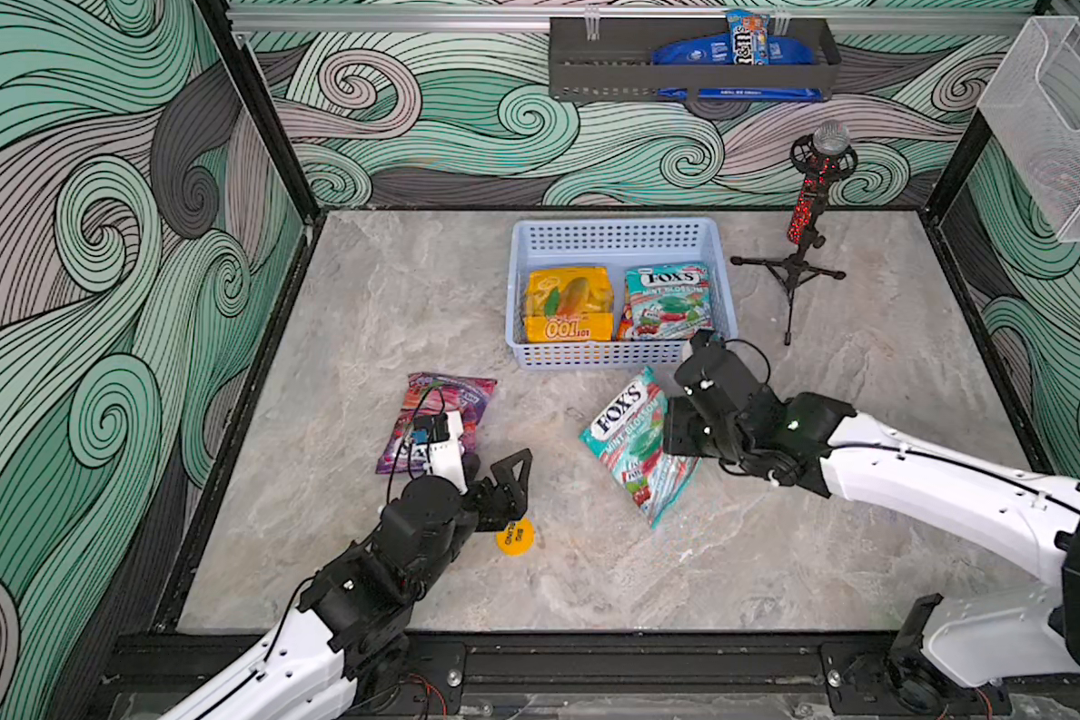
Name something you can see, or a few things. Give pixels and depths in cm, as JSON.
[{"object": "blue package on shelf", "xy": [783, 50], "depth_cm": 93.9}, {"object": "small snack packet on shelf", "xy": [749, 29], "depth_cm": 92.5}, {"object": "red microphone on tripod", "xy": [827, 155], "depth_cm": 96.2}]
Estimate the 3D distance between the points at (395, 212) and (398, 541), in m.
0.757
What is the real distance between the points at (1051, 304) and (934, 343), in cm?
16.7
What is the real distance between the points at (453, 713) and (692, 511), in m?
0.362
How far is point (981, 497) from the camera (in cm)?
47.6
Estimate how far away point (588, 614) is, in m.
0.798
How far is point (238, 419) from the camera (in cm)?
102.0
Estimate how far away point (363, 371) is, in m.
1.017
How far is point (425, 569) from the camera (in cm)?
65.0
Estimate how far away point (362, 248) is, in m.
1.180
